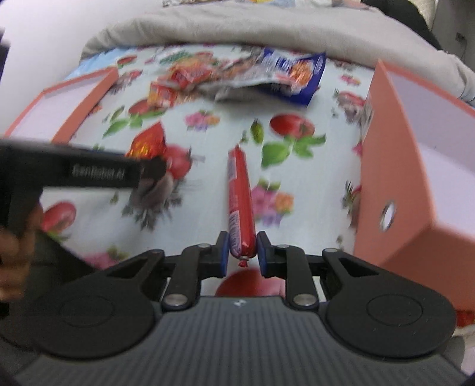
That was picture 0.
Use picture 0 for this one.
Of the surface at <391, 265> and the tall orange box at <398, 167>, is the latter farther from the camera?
yes
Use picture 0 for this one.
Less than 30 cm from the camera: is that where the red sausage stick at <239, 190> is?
yes
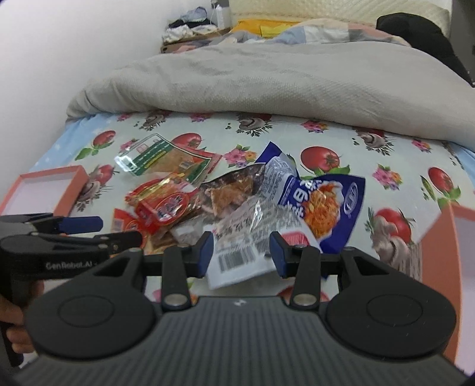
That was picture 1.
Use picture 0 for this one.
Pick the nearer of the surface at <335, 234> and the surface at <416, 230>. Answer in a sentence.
Of the two, the surface at <335, 234> and the surface at <416, 230>, the one nearest the camera is the surface at <416, 230>.
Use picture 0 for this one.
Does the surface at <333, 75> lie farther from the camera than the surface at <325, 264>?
yes
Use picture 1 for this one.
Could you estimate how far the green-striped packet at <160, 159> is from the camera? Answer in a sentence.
By my estimate, the green-striped packet at <160, 159> is 37.0 cm from the camera.
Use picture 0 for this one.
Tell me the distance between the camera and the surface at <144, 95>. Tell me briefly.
The surface at <144, 95> sits 37.8 cm from the camera.
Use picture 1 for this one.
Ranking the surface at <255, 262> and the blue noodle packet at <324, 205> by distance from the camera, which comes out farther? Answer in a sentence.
Between the blue noodle packet at <324, 205> and the surface at <255, 262>, the one that lies farther from the camera is the blue noodle packet at <324, 205>.
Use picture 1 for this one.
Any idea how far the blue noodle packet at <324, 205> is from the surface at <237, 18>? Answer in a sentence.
The segment joining the blue noodle packet at <324, 205> and the surface at <237, 18> has a length of 181.2 cm.
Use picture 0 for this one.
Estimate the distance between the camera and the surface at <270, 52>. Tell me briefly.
The surface at <270, 52> sits 40.0 cm from the camera.
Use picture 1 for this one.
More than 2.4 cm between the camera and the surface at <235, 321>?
yes
